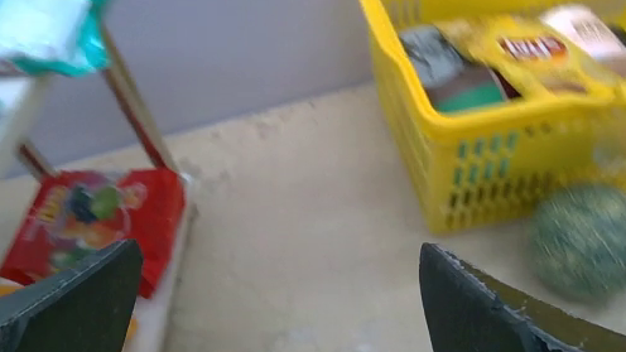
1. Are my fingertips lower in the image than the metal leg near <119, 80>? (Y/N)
Y
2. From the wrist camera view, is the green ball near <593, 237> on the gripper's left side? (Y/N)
N
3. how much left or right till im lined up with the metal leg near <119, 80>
16.6 cm to the left
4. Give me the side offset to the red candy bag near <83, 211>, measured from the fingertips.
22.9 cm to the left
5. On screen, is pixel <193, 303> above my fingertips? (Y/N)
N
